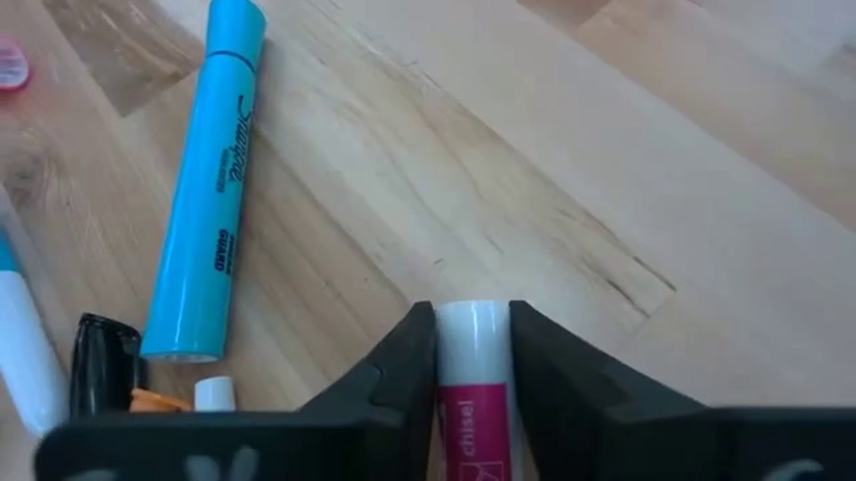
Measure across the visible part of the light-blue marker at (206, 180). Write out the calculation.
True size ≈ 1.6 cm
Opposite edges: (178, 175), (243, 188)
Size in pixels = √((243 - 178)² + (188 - 175)²) = 66 px
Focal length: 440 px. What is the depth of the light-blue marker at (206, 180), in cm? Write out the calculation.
Depth = focal length × true size / size in pixels = 440 × 1.6 / 66 = 10.7 cm
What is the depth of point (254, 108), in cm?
13.4
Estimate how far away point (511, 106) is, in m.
0.124
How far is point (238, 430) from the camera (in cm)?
3.5
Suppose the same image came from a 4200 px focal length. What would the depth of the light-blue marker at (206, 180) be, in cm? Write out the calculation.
Depth = focal length × true size / size in pixels = 4200 × 1.6 / 66 = 101.8 cm
